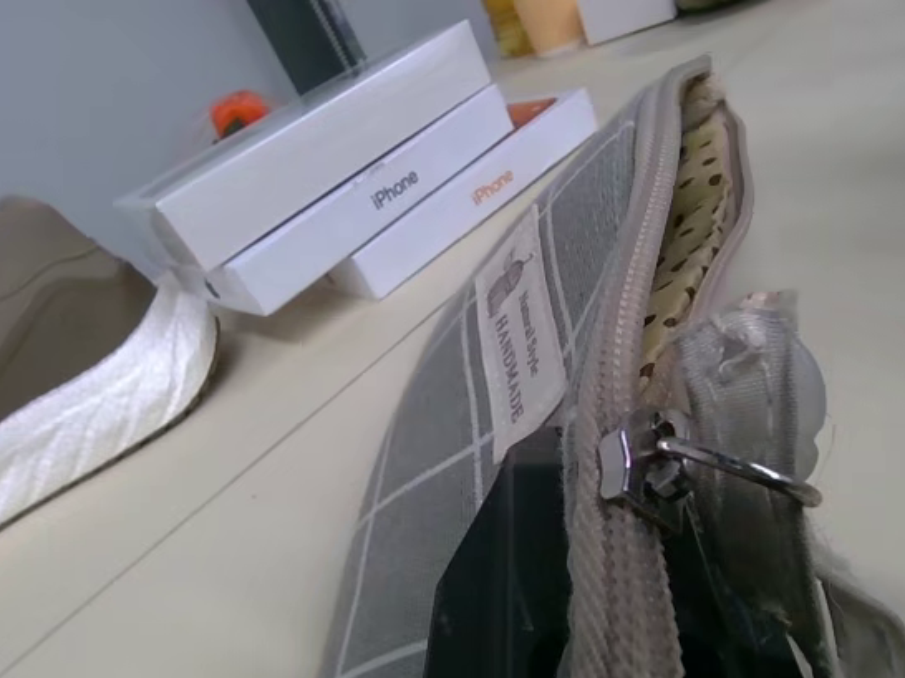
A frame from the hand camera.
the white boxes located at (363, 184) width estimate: 1.0 inches
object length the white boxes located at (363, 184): 6.9 inches
